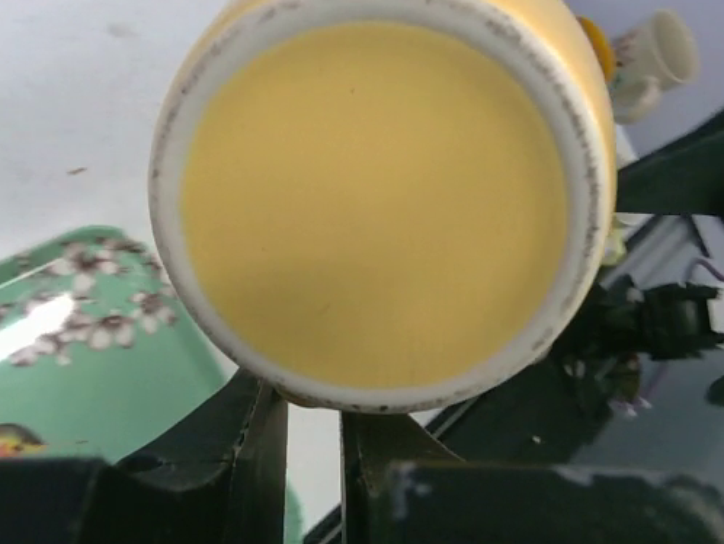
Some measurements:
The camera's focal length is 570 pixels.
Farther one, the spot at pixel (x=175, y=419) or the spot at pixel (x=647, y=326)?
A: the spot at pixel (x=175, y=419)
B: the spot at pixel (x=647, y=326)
B
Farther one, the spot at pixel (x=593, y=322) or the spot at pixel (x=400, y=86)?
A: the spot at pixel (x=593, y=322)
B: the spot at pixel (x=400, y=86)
A
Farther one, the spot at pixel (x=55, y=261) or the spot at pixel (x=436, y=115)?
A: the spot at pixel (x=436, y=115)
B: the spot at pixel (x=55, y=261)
B
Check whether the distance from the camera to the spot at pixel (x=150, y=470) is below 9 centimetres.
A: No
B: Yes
B
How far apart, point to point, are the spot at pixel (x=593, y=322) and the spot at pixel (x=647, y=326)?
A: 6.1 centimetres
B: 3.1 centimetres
A
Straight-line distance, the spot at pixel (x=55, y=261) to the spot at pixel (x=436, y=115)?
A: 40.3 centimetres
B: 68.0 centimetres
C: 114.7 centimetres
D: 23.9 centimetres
A
